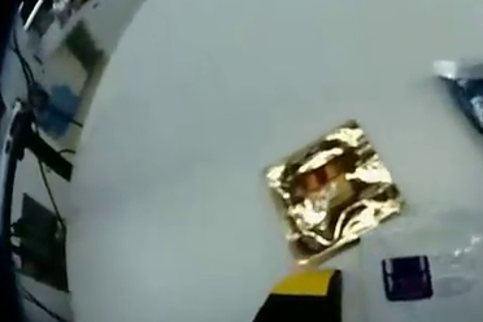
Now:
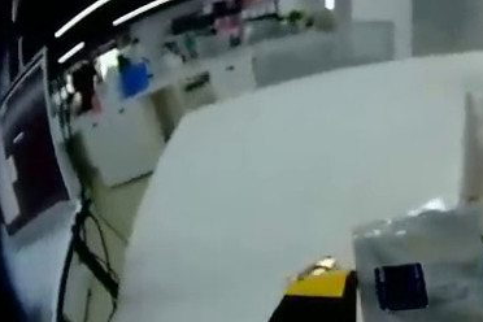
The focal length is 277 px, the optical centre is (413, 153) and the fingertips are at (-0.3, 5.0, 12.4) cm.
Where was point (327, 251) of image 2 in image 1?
[352, 116]
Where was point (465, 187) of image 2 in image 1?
out of view
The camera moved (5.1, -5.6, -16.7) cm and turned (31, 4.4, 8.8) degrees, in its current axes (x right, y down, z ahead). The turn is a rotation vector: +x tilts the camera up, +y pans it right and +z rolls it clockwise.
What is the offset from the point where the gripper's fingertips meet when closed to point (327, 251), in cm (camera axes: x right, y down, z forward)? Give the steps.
In image 1: (352, 116)
Lens distortion: too large to triangulate
Estimated depth: about 32.5 cm
Right of the camera: about -11.0 cm
Down from the camera: about 12.5 cm
Offset = (right, down, depth) - fingertips = (-11.0, 12.5, 32.5) - (-0.3, 5.0, 12.4) = (-10.7, 7.5, 20.1) cm
Between the fingers? no
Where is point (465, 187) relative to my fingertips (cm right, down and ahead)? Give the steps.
In image 1: out of view, so can't triangulate
Estimated depth: about 35.4 cm
Right of the camera: about 6.7 cm
Down from the camera: about 4.5 cm
Offset = (right, down, depth) - fingertips = (6.7, 4.5, 35.4) - (-0.3, 5.0, 12.4) = (7.0, -0.5, 23.0) cm
Between the fingers? no
